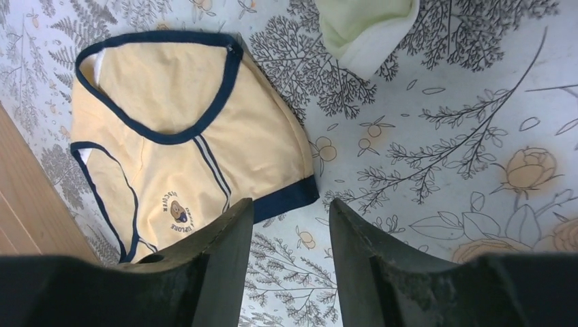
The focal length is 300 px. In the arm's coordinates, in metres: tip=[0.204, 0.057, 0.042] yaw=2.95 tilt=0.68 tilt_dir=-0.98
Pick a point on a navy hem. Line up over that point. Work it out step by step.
Navy hem: at (298, 194)
Where the gripper would land: (320, 176)
Offset right in the image ≈ -0.013 m
Offset up in the image ≈ -0.014 m
Image right, in the arm's axes = (cos(yaw), sin(yaw)) = (cos(2.95), sin(2.95)) = (-0.982, 0.190)
Image up, in the arm's axes = (-sin(yaw), cos(yaw)) = (-0.190, -0.982)
Move = offset right · image right + offset up · image up = -0.013 · (-0.982, 0.190) + (-0.014) · (-0.190, -0.982) = (0.015, 0.011) m
New position = tip + move = (0.204, 0.057) + (0.015, 0.011) = (0.219, 0.068) m
Length of the move = √(0.015² + 0.011²) = 0.019 m
Lined up already (within 0.02 m)? 0.019 < 0.02, so yes
